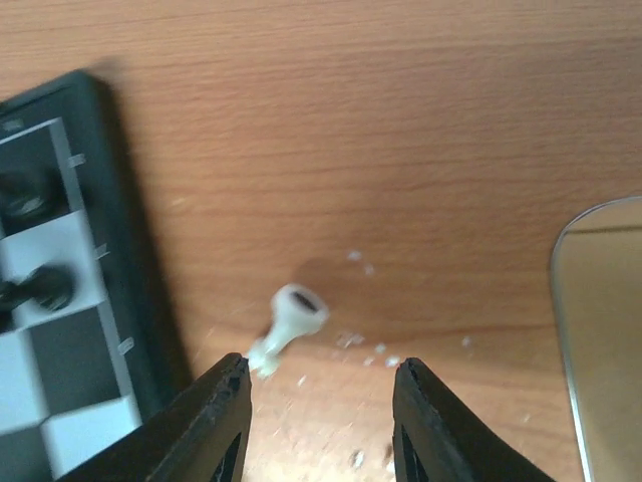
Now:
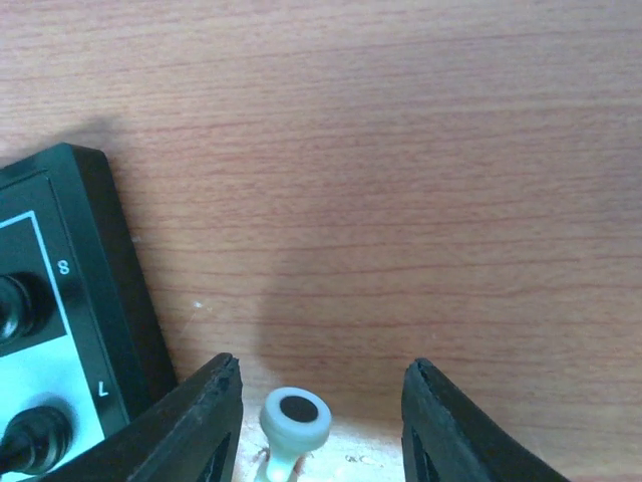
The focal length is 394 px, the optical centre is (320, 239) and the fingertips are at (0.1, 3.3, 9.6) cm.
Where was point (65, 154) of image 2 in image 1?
[80, 78]
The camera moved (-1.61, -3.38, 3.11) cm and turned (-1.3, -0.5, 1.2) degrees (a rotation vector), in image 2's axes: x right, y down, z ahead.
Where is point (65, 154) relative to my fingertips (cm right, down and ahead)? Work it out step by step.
Match in image 1: (80, 78)
Lens distortion: small
With the camera's turn undone = (80, 78) rotated by (1.3, 0.5, -1.2) degrees = (79, 73)
Shift in y = 73 − 154 = -81 px
Pixels from centre = 73 − 239 = -166 px
Depth = (focal length × move down − pixels from centre × move ahead) / shift = (394 × (-3.38) − (-166) × 3.11) / (-81) = (-1331.72 − (-516.26)) / (-81) = -815.46 / (-81) = 10.1 cm
Right of the camera = (x − centre x) × depth / focal length = (65 − 320) × 10.1 / 394 = -6.5 cm
Down from the camera = (y − centre y) × depth / focal length = (154 − 239) × 10.1 / 394 = -2.2 cm
Offset = (right, down, depth) − fingertips = (-6.5, -2.2, 10.1) − (0.1, 3.3, 9.6) = (-6.6, -5.5, 0.5) cm
Between the fingers? no
